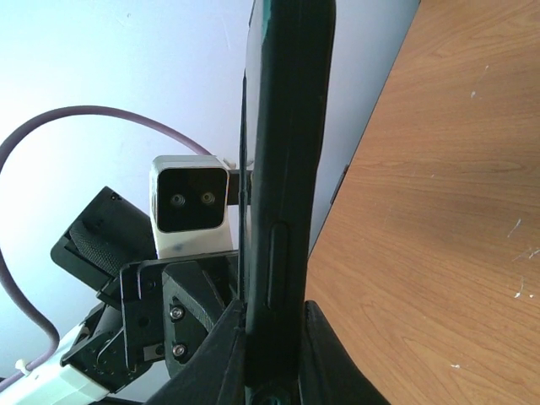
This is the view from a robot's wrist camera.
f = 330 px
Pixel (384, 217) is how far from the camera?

0.462 m

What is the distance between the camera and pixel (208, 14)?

0.577 m

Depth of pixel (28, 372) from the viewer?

0.305 m

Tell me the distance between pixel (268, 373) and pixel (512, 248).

0.298 m

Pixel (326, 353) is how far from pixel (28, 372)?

0.362 m

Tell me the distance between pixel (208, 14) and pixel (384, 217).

0.456 m

